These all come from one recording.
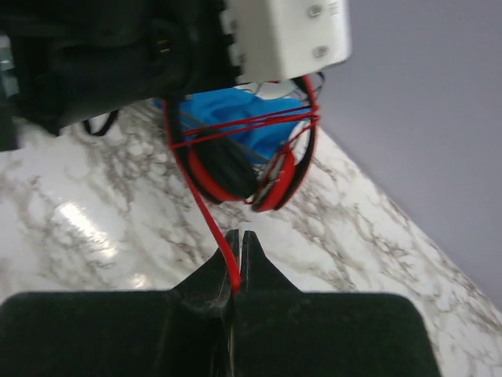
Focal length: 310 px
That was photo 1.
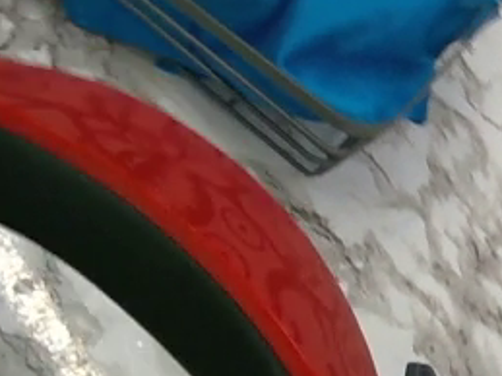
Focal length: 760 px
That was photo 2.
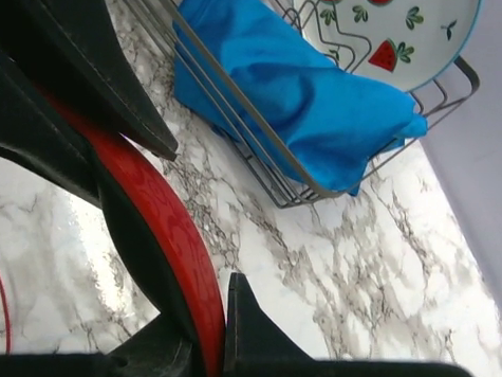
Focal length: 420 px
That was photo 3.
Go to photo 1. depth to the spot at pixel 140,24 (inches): 5
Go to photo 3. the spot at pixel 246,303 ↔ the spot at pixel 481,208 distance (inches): 19
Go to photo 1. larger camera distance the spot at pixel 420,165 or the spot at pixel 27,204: spot at pixel 420,165
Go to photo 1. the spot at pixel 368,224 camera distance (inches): 25
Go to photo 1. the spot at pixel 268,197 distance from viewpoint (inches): 13
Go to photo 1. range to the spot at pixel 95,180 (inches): 19
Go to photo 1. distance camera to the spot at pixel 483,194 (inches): 21
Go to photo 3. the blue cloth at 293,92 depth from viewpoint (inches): 13
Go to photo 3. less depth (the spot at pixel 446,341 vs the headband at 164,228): headband at 164,228
